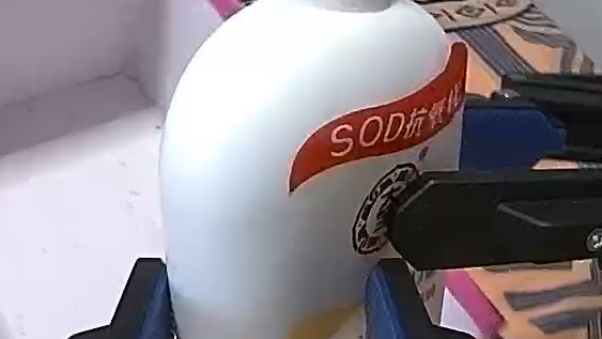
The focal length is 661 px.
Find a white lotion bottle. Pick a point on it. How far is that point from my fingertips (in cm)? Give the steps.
Where the fingertips would meet: at (271, 281), depth ≈ 13.1 cm
White lotion bottle: at (312, 211), depth ≈ 9.9 cm
Forward = object depth - fingertip depth = 9.9 - 13.1 = -3.2 cm
Right of the fingertips ≈ 0.6 cm
Down from the fingertips ≈ -1.9 cm
Distance = √(forward² + right² + down²) = √((-3.2)² + 0.6² + (-1.9)²) = 3.8 cm
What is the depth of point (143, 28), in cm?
35.0
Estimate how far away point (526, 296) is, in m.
0.38
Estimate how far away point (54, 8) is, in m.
0.30
